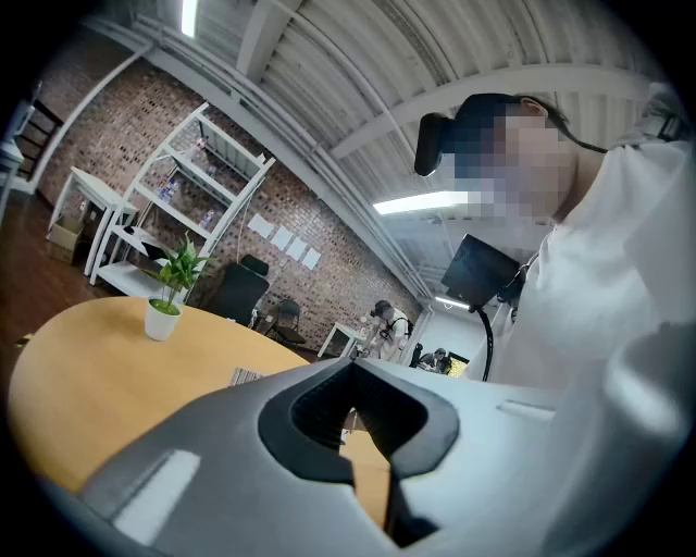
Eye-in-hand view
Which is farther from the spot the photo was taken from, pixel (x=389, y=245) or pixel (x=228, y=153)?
Pixel (x=389, y=245).
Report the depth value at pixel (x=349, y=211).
2.82 m.
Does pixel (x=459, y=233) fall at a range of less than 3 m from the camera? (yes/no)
Yes.
